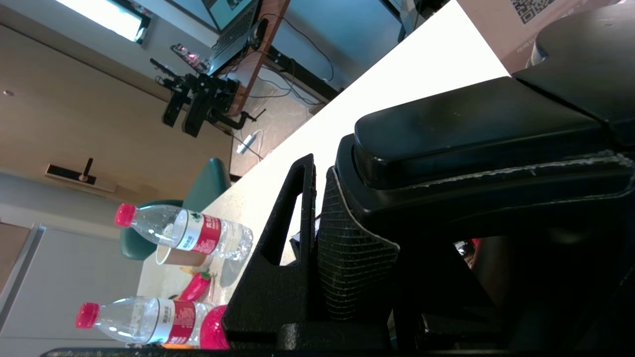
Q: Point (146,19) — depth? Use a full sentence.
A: The z-distance from the camera to point (146,19) is 3.15 meters.
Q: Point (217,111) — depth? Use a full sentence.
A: The z-distance from the camera to point (217,111) is 1.09 meters.
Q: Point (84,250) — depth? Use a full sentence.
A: The z-distance from the camera to point (84,250) is 1.79 meters.
